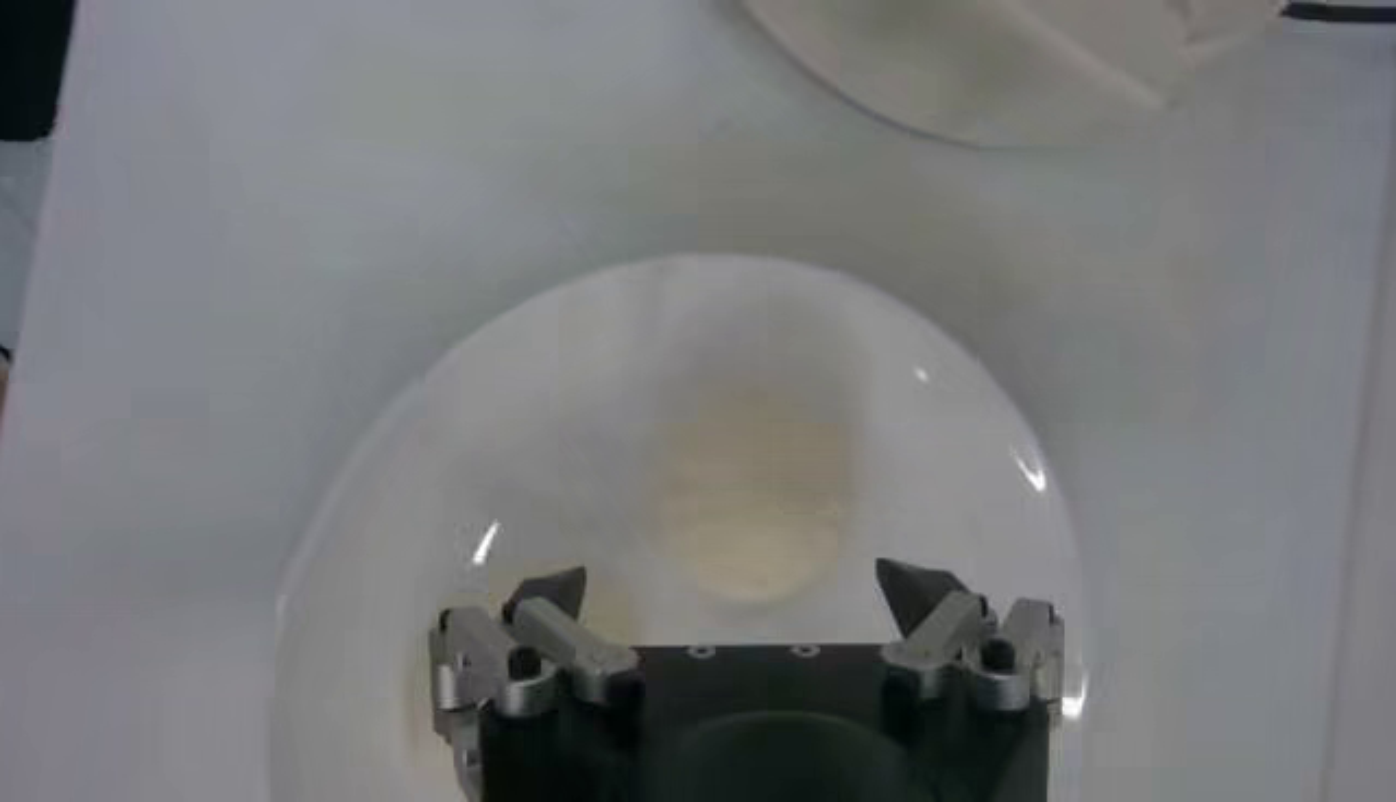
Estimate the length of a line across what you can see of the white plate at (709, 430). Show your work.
True size ≈ 28.4 cm
Edges: (312, 529), (1068, 526)
Apparent size = √((1068 − 312)² + (529 − 526)²) = 756 px
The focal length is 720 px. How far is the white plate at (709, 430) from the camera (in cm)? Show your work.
Depth = focal length × true size / apparent size = 720 × 28.4 / 756 = 27.0 cm
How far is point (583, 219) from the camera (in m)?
0.27
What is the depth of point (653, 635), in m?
0.28
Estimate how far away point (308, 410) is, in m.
0.25
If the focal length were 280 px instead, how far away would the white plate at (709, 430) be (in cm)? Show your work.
Depth = focal length × true size / apparent size = 280 × 28.4 / 756 = 10.5 cm
